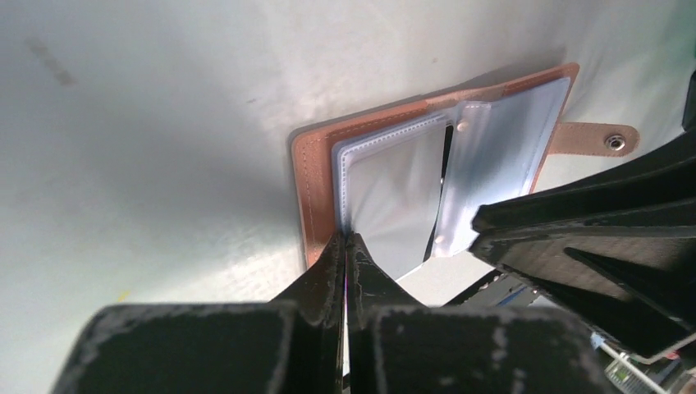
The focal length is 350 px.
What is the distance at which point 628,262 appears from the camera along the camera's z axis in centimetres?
13.8

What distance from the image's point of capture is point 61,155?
85 mm

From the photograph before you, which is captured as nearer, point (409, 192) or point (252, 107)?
point (252, 107)

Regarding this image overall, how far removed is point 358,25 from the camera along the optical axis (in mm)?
109

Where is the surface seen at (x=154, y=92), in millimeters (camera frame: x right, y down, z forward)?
(-49, -27, 89)

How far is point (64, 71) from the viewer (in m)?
0.077

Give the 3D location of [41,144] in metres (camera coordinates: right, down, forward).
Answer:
(-0.072, -0.013, 0.082)

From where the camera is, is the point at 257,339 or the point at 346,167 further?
the point at 346,167

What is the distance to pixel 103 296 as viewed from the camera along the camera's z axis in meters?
0.111

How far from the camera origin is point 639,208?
0.134m

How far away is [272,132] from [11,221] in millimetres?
70

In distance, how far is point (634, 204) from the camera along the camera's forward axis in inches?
5.86

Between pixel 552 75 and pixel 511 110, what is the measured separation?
0.034 metres

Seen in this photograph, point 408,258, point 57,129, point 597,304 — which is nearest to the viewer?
point 57,129

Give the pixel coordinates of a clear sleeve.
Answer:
[394,188]

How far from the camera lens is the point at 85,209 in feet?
0.310

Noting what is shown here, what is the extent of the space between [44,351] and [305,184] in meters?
0.099
